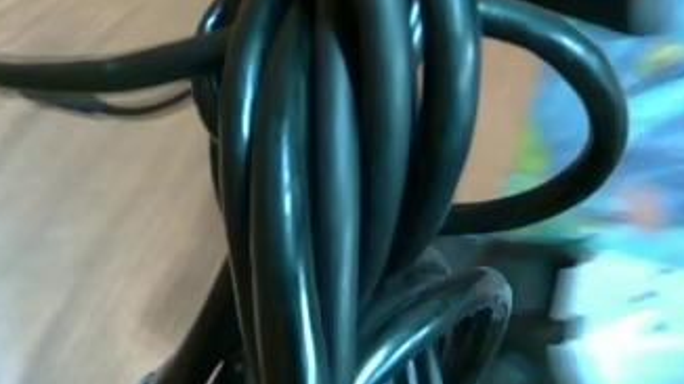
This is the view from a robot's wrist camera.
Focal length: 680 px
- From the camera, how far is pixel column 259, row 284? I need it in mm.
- Roughly 73 mm from the viewpoint.
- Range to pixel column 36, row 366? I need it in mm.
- It's roughly 388 mm from the lens.
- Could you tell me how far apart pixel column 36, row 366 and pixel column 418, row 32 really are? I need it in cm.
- Around 38.0 cm.
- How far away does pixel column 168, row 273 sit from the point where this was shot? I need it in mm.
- 449 mm or so.
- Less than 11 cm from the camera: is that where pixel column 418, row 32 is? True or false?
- true
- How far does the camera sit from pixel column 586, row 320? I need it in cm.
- It's roughly 36.2 cm from the lens.
